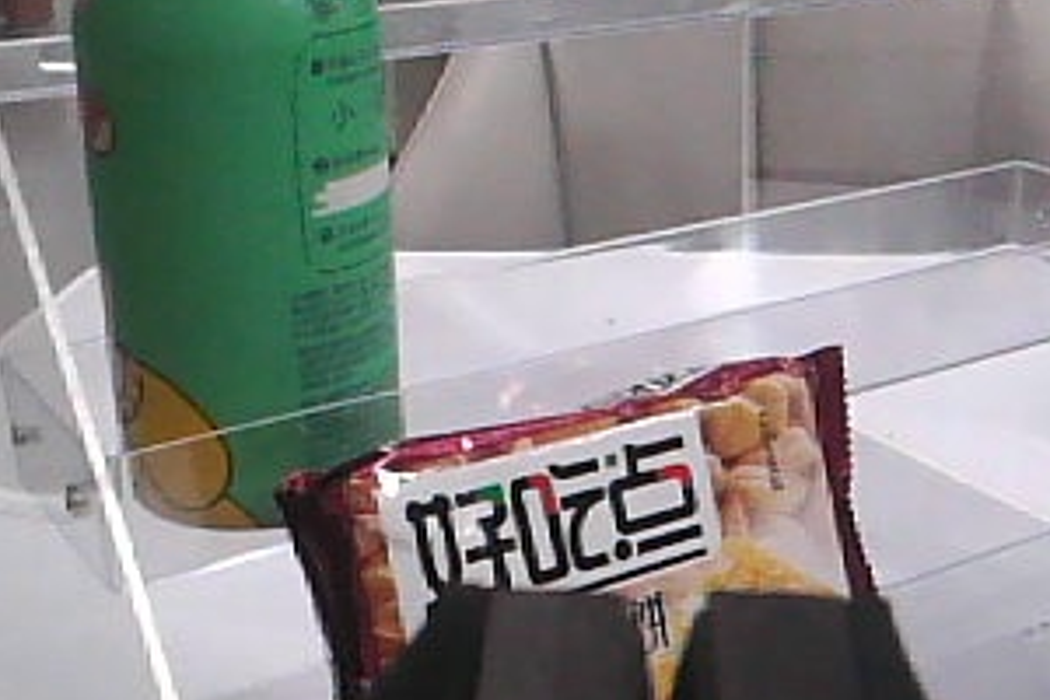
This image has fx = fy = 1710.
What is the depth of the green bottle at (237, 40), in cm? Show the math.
Physical size: about 6.4 cm
Edge pixels: (75, 50), (382, 32)
Size in the image = sqrt((382 - 75)^2 + (50 - 32)^2) = 308 px
Depth = focal length * physical size / size in the image = 1710 * 6.4 / 308 = 35.5 cm
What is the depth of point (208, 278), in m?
0.366
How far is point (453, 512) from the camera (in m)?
0.355
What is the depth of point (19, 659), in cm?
53.6
